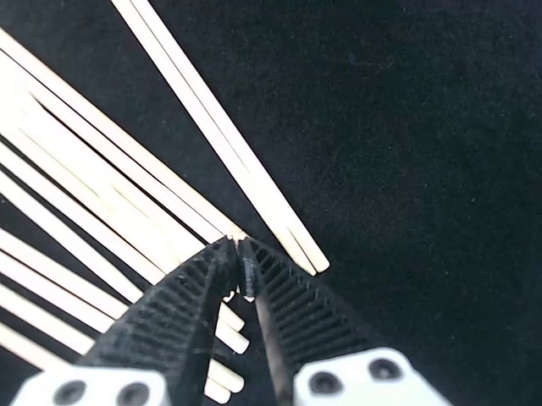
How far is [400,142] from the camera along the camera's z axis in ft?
0.509

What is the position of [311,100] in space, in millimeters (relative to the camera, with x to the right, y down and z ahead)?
(18, -39, 153)

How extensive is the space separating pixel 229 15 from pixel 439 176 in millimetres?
106

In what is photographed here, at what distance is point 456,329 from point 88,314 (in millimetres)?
142

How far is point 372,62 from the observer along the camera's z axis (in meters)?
0.156

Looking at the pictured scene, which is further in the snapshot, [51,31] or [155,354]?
[51,31]

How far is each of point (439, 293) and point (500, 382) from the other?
4.5 cm

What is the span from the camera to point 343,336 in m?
0.088

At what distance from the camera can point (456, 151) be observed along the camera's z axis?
0.157 m

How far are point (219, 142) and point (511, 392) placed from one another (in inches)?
6.11

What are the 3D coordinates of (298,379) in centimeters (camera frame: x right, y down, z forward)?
(0.6, 3.5, 7.5)

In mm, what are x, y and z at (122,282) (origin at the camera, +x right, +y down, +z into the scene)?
(-54, 32, 144)

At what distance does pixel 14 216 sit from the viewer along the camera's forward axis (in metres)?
0.142

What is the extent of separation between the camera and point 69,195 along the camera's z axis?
144 mm

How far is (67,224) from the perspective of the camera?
143 millimetres

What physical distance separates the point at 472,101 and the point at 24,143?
176mm

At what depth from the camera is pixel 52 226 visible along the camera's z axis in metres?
0.143

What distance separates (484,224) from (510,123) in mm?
43

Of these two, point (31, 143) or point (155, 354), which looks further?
point (31, 143)

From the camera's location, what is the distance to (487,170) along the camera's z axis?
15.7 cm
